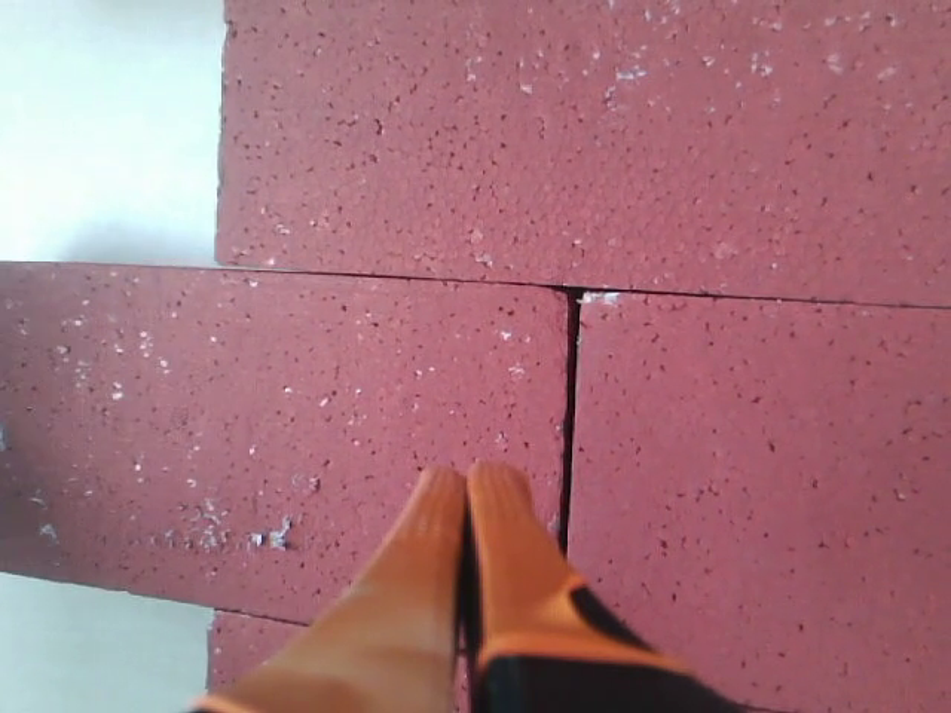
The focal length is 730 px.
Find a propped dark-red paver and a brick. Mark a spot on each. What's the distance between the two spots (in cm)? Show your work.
Propped dark-red paver: pixel (219, 434), depth ≈ 26.1 cm
Brick: pixel (761, 486), depth ≈ 21.4 cm
Offset across the image ≈ 17.4 cm
Depth offset = 26.1 - 21.4 = 4.7 cm
Straight-line distance = √(offset across the image² + depth offset²) = √(17.4² + 4.7²) = 18.0 cm
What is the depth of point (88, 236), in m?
0.325
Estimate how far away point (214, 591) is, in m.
0.265
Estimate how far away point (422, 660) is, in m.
0.066
